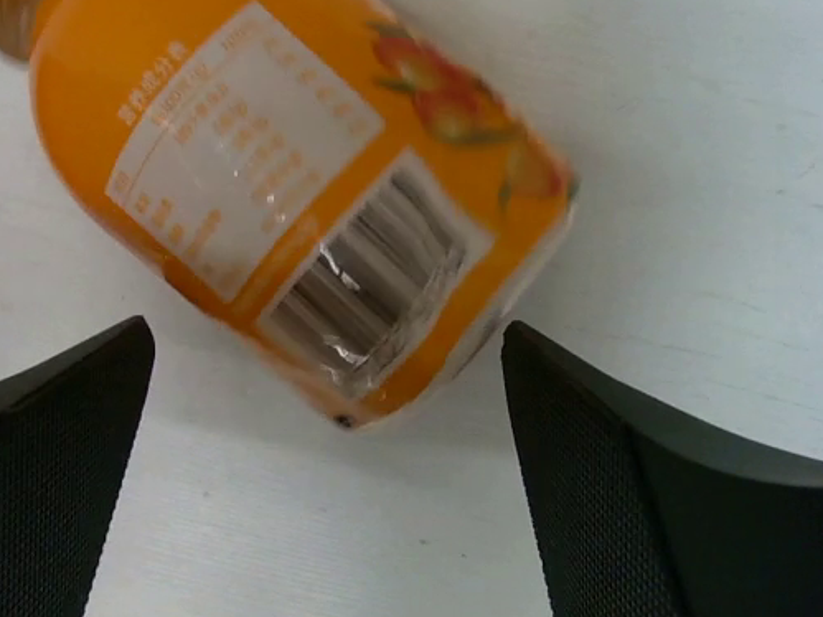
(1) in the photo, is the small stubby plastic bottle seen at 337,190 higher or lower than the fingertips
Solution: higher
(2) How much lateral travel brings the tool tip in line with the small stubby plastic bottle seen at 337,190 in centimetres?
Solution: right by 0.4
